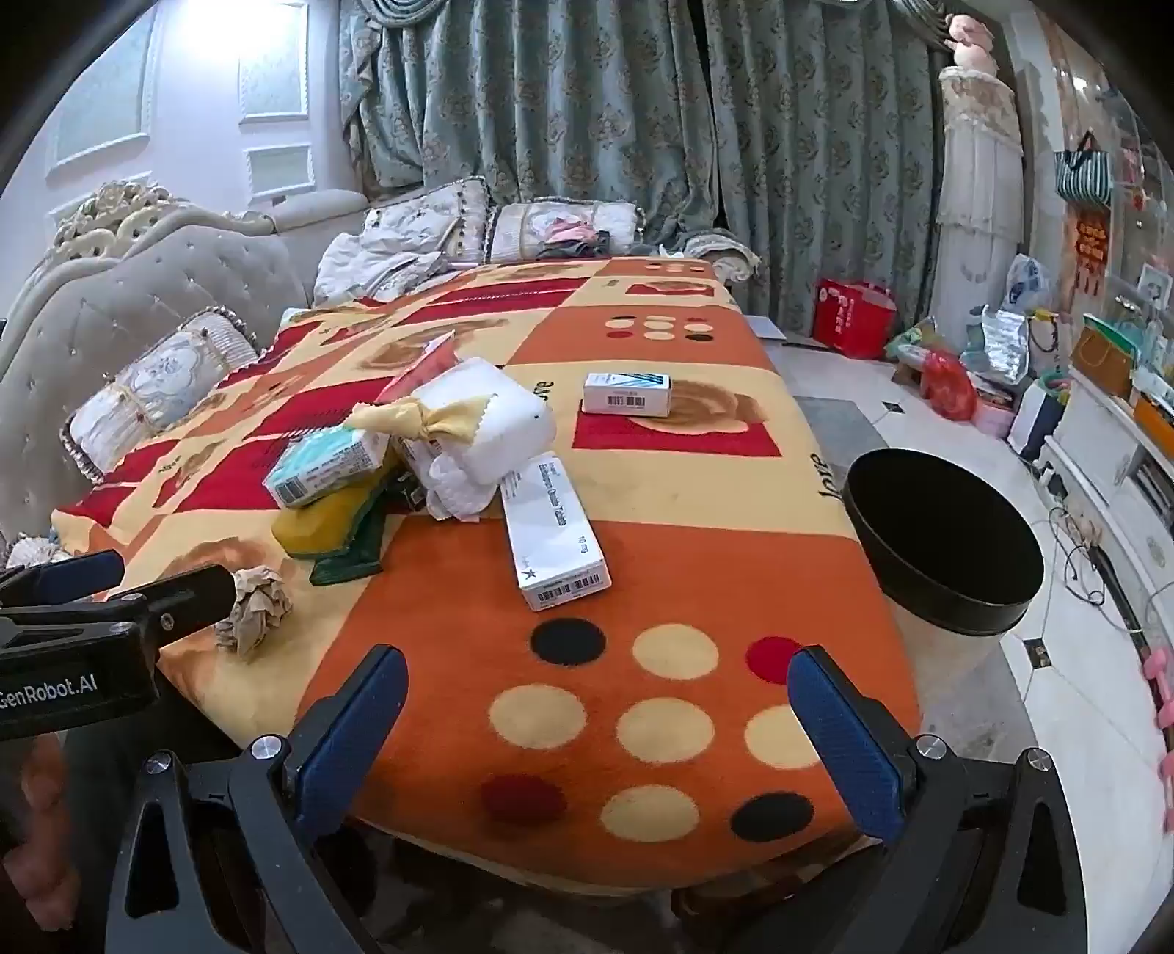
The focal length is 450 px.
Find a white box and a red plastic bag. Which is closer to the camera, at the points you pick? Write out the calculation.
White box: at (633, 395), depth ≈ 36.7 cm
Red plastic bag: at (947, 389), depth ≈ 138.6 cm
Depths: 36.7 < 138.6
Closer: white box
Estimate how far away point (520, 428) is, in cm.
24.6
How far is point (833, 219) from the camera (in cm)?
166.1
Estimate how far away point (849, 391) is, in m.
1.557
